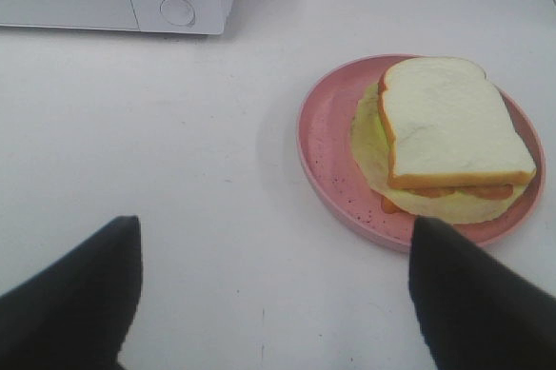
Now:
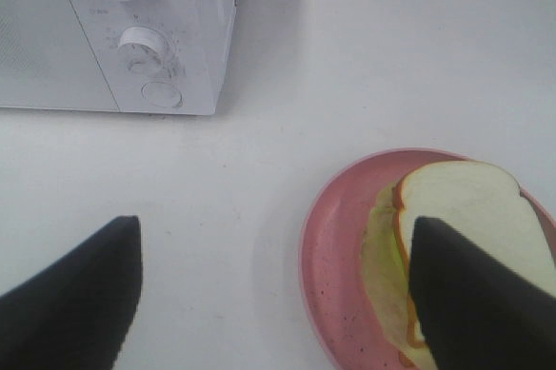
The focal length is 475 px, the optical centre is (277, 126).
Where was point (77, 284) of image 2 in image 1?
on the gripper
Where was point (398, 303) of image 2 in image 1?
[380, 163]
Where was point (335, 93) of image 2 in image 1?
[329, 24]
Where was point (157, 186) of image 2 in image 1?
[172, 90]
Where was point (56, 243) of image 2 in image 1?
[85, 130]
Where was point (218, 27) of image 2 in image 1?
out of view
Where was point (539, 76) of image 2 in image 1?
[509, 12]
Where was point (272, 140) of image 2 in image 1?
[274, 57]
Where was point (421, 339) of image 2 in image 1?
[399, 175]
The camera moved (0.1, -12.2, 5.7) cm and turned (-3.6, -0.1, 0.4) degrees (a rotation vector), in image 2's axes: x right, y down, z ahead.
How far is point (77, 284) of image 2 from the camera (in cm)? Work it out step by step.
In image 1: it moves with the camera, so can't triangulate
Estimated depth ≈ 8.4 cm
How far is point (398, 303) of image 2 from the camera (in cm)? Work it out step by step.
In image 1: (380, 163)
Lens distortion: small
With the camera's turn undone = (380, 163) rotated by (3.6, 0.1, -0.4) degrees = (381, 132)
Shift in y = 132 - 303 = -171 px
Pixels from centre = 132 - 126 = 6 px
Depth = (focal length * move down - pixels from centre * move ahead) / shift = (475 * (-12.2) - 6 * 5.7) / (-171) = (-5795 - 34.2) / (-171) = -5829.2 / (-171) = 34.1 cm
